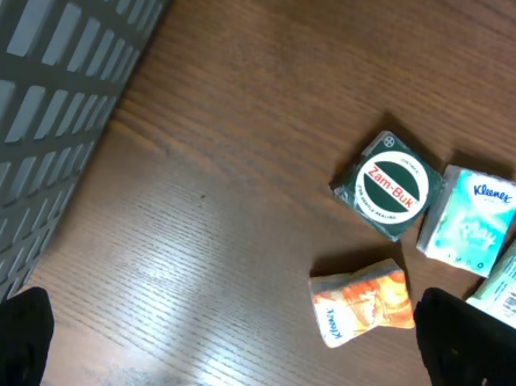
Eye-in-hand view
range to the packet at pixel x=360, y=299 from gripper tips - 0.227 meters
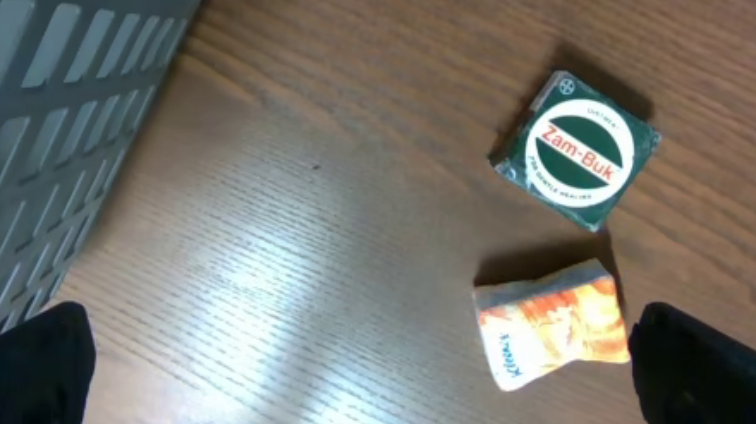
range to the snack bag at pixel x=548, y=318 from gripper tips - 0.226 meters
